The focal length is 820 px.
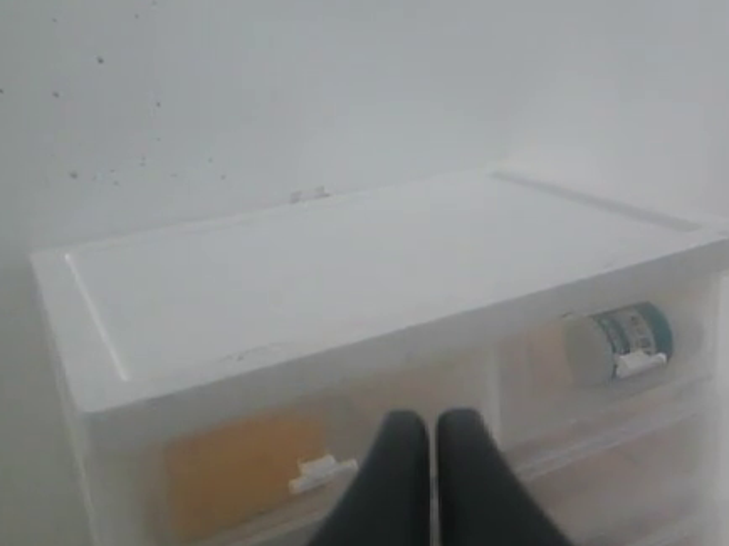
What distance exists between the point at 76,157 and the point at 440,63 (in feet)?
0.829

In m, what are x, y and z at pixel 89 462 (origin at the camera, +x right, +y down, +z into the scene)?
(-0.099, 0.069, 0.312)

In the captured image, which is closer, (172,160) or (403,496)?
(403,496)

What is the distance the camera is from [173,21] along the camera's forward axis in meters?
0.510

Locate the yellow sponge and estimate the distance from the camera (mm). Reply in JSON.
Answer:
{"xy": [236, 467], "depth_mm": 340}

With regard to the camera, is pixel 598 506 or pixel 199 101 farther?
pixel 199 101

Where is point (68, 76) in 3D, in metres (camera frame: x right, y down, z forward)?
(-0.171, -0.114, 0.495)

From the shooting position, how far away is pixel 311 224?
523mm

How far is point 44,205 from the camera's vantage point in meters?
0.508

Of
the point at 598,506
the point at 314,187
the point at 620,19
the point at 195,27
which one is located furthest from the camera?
the point at 620,19

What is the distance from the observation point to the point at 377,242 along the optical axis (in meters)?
0.474

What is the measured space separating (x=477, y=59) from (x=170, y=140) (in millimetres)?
228

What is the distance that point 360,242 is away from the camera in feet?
1.563

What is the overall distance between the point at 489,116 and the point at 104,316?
1.105 feet

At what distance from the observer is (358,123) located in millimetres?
575

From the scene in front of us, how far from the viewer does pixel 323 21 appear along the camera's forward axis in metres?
0.546

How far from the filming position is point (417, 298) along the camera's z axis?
0.386 m

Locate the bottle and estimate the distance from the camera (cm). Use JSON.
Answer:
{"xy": [620, 338], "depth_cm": 42.5}

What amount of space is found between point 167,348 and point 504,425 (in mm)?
165
